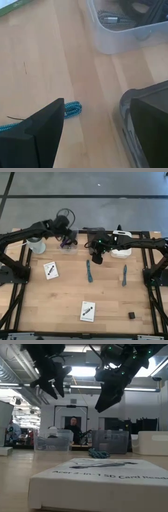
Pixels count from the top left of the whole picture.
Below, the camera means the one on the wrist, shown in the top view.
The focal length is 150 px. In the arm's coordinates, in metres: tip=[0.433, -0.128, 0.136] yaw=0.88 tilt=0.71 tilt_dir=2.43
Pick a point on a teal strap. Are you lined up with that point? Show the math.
Teal strap: pixel (68, 109)
Where the gripper would land if it went straight down: (86, 126)
Gap right in the picture ≈ -0.028 m
Gap up in the picture ≈ 0.025 m
Picture right, in the arm's axes = (cos(yaw), sin(yaw)) = (cos(0.88), sin(0.88)) = (0.637, 0.771)
Picture up, in the arm's axes = (-sin(yaw), cos(yaw)) = (-0.771, 0.637)
Move = gap right × picture right + gap up × picture up = -0.028 × (0.637, 0.771) + 0.025 × (-0.771, 0.637) = (-0.037, -0.006) m
New position = tip + move = (0.433, -0.128) + (-0.037, -0.006) = (0.396, -0.134) m
Distance to move = √((-0.037)² + (-0.006)²) = 0.037 m
Lined up (within 0.02 m)? 0.037 ≥ 0.02, so no
